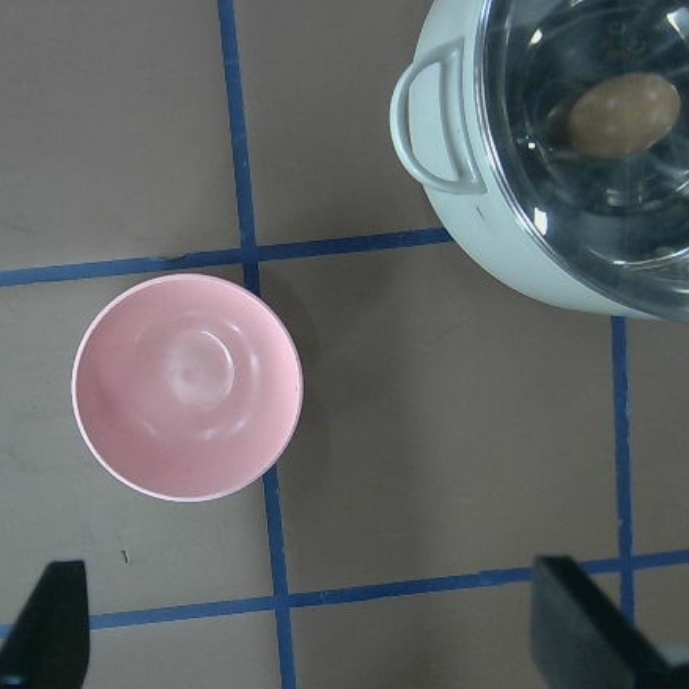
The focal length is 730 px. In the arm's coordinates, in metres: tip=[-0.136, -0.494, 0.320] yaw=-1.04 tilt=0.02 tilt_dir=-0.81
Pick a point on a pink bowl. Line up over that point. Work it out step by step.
Pink bowl: at (186, 370)
Spot straight below the gripper: (260, 359)
Gap right in the image ≈ -0.047 m
Gap up in the image ≈ -0.009 m
Image right, in the arm's axes = (cos(yaw), sin(yaw)) = (cos(-1.04), sin(-1.04)) = (0.506, -0.862)
Image up, in the arm's axes = (-sin(yaw), cos(yaw)) = (0.862, 0.506)
Move = gap right * image right + gap up * image up = -0.047 * (0.506, -0.862) + (-0.009) * (0.862, 0.506) = (-0.032, 0.036) m
Target = tip + move = (-0.136, -0.494) + (-0.032, 0.036) = (-0.168, -0.458) m
Length of the move = sqrt((-0.032)^2 + 0.036^2) = 0.048 m
Lined up before moving (within 0.02 m)? 0.048 >= 0.02, so no
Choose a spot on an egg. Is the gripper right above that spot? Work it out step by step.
Egg: at (630, 110)
Spot straight below the gripper: (260, 359)
Gap right in the image ≈ 0.199 m
Gap up in the image ≈ 0.142 m
Image right, in the arm's axes = (cos(yaw), sin(yaw)) = (cos(-1.04), sin(-1.04)) = (0.506, -0.862)
Image up, in the arm's axes = (-sin(yaw), cos(yaw)) = (0.862, 0.506)
Move = gap right * image right + gap up * image up = 0.199 * (0.506, -0.862) + 0.142 * (0.862, 0.506) = (0.223, -0.100) m
Target = tip + move = (-0.136, -0.494) + (0.223, -0.100) = (0.087, -0.594) m
Length of the move = sqrt(0.223^2 + (-0.100)^2) = 0.244 m
Lined up (within 0.02 m)? 0.244 >= 0.02, so no
